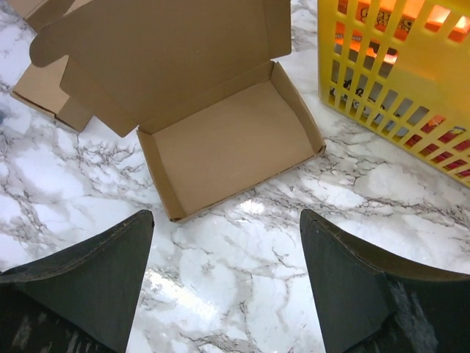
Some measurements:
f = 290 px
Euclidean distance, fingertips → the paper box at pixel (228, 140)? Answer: about 0.245m
